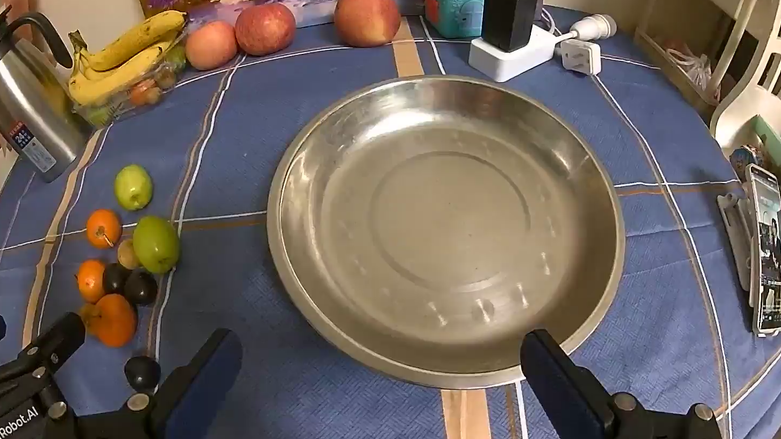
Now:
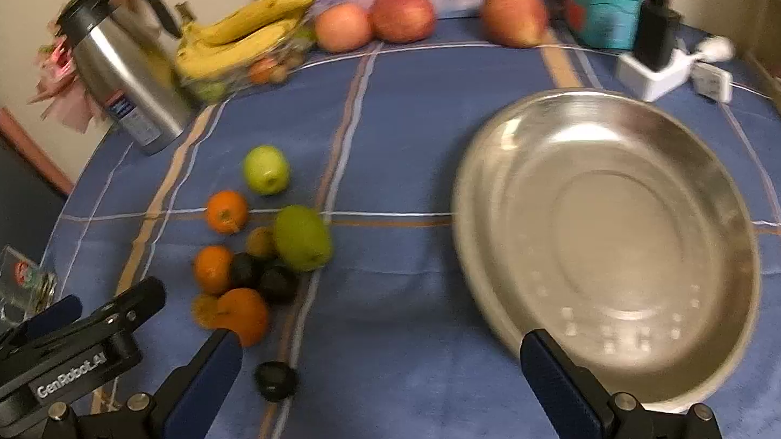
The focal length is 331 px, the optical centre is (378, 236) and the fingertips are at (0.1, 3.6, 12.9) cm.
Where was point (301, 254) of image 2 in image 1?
[152, 258]
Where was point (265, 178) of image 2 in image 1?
[130, 195]
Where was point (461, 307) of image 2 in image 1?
[285, 294]
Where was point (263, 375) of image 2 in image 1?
[129, 369]
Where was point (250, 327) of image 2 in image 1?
[120, 328]
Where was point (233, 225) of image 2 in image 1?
[107, 240]
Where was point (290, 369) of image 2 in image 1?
[153, 362]
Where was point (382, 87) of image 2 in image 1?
[237, 100]
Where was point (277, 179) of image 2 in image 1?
[140, 194]
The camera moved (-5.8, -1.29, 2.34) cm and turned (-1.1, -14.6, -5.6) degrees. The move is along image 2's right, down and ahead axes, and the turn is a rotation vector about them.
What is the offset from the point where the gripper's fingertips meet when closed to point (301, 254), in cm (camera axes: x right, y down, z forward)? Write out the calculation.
In image 1: (152, 258)
Lens distortion: too large to triangulate
Depth by eye ≈ 20.5 cm
Right of the camera = (x - centre x) × depth / focal length = (301 - 378) × 20.5 / 331 = -4.8 cm
Down from the camera = (y - centre y) × depth / focal length = (254 - 236) × 20.5 / 331 = 1.1 cm
Offset = (right, down, depth) - fingertips = (-4.8, 1.1, 20.5) - (0.1, 3.6, 12.9) = (-4.9, -2.5, 7.6) cm
Between the fingers? no
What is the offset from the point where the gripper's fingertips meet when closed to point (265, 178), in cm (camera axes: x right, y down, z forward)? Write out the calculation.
In image 1: (130, 195)
Lens distortion: too large to triangulate
Depth by eye ≈ 24.9 cm
Right of the camera ≈ -9.0 cm
Down from the camera ≈ -4.6 cm
Offset = (right, down, depth) - fingertips = (-9.0, -4.6, 24.9) - (0.1, 3.6, 12.9) = (-9.1, -8.2, 12.0) cm
Between the fingers? no
